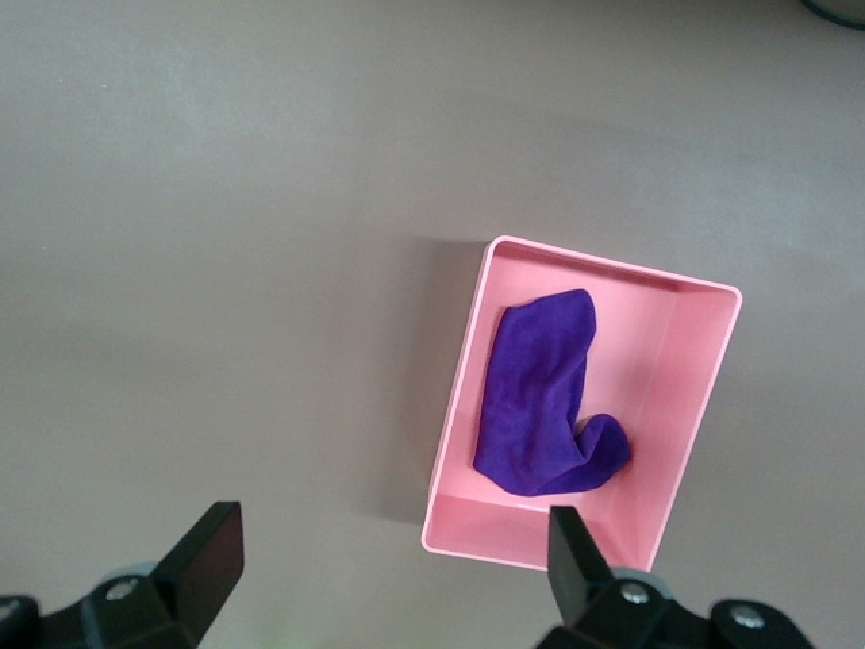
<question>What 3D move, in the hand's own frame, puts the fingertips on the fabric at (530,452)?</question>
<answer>right 12.0 centimeters, down 12.8 centimeters and forward 40.4 centimeters</answer>
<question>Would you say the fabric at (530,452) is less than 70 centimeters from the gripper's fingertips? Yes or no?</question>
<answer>yes</answer>
